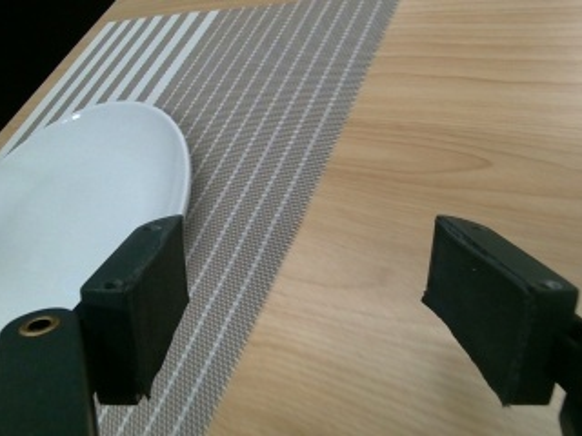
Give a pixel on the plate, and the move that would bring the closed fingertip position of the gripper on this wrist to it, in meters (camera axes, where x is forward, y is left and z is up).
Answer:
(46, 238), offset (0.135, 0.162, -0.007)

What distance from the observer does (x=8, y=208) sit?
28.1 cm

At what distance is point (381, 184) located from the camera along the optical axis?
0.606ft

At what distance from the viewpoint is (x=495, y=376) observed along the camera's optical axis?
0.254 feet

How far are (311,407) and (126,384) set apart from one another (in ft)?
0.300

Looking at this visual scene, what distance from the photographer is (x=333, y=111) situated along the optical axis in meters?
0.220

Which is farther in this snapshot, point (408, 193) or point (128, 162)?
point (128, 162)

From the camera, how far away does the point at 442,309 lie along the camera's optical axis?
9.5 centimetres

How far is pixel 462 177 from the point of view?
0.173m

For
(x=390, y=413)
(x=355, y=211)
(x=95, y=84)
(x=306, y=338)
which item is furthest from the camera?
(x=95, y=84)

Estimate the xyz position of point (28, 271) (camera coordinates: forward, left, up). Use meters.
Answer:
(0.238, 0.163, -0.033)

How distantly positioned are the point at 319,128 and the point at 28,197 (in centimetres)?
22.0

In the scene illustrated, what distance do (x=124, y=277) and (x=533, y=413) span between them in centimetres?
12.7

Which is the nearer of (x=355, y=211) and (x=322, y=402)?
(x=322, y=402)

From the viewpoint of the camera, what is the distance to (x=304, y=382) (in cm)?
15.0

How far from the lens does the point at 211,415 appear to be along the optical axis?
0.155 metres

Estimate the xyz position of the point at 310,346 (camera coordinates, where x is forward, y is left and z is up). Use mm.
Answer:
(157, -7, -51)

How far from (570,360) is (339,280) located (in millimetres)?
103
